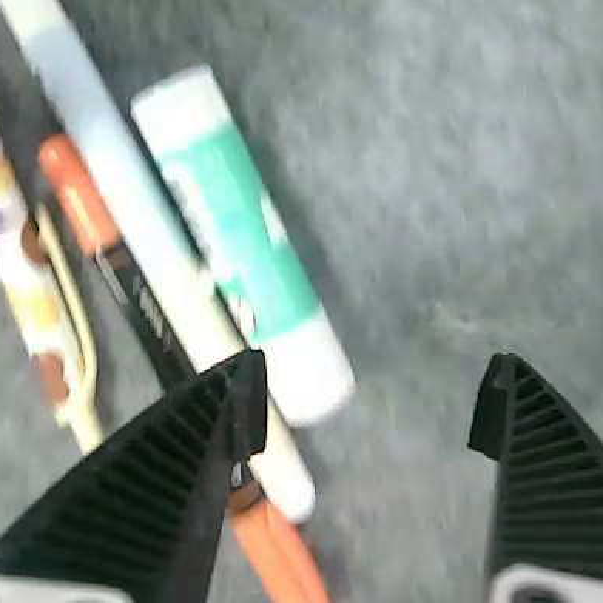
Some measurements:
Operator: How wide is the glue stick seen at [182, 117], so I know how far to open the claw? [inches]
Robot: Probably around 0.8 in.
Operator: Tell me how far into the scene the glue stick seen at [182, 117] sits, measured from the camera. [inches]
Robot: It's about 6.2 in away.
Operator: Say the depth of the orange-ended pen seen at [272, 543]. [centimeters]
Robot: It's roughly 18.3 cm from the lens.
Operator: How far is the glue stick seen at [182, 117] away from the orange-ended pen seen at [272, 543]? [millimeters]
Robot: 111 mm or so.
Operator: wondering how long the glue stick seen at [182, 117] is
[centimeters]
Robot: Probably 8.9 cm.
